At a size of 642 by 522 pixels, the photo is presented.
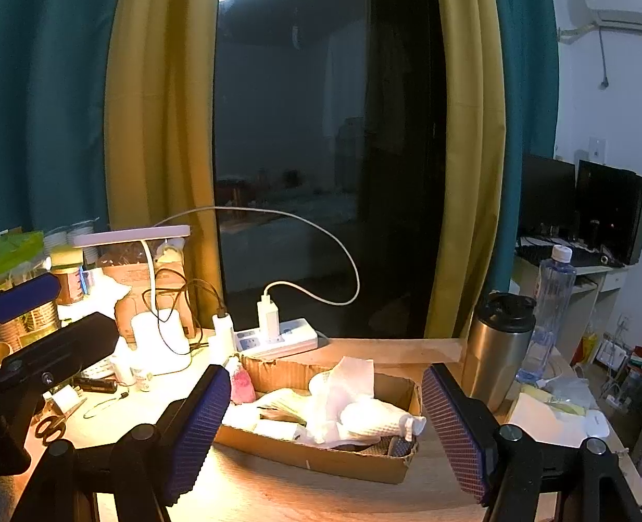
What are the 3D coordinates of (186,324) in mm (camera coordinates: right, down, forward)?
(-261, 120, 574)

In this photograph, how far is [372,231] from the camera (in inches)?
40.46

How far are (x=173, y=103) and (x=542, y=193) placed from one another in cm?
148.4

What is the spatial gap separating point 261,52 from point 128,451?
0.94 m

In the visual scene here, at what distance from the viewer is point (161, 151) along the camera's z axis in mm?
615

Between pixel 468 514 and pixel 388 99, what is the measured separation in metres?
1.07

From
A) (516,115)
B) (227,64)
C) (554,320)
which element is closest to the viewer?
(554,320)

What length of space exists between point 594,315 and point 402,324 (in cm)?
118.3

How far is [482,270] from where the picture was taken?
0.96 m

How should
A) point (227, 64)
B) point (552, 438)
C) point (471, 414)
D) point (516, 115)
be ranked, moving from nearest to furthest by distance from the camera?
1. point (471, 414)
2. point (552, 438)
3. point (227, 64)
4. point (516, 115)

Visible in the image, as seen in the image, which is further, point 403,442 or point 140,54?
point 140,54

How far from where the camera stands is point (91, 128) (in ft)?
1.80

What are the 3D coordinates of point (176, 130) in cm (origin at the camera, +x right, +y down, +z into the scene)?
(-29.7, -27.3, 57.8)

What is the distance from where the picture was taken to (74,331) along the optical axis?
0.09 m

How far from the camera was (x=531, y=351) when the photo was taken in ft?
1.37

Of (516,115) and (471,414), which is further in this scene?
(516,115)

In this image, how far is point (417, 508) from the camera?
26.5 centimetres

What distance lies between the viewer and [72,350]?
8.8 centimetres

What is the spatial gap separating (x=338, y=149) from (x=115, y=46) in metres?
0.69

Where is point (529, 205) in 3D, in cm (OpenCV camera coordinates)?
(94.1, -26.7, 121.7)

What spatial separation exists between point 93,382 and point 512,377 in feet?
2.13

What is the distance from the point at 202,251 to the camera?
0.63 meters

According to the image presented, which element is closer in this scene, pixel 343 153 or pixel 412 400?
pixel 412 400
